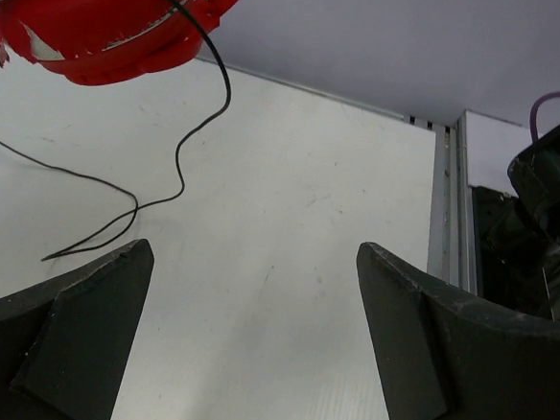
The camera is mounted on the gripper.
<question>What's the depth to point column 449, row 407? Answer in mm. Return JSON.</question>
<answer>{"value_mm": 76}</answer>
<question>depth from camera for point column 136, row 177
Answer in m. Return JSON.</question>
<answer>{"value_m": 0.439}</answer>
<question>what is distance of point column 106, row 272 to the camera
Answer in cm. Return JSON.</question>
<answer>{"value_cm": 10.9}</answer>
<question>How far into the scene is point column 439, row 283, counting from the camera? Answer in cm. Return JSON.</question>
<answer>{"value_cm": 10.1}</answer>
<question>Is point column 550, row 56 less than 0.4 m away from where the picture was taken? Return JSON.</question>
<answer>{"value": false}</answer>
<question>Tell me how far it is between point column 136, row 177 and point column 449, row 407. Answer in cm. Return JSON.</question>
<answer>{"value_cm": 42.3}</answer>
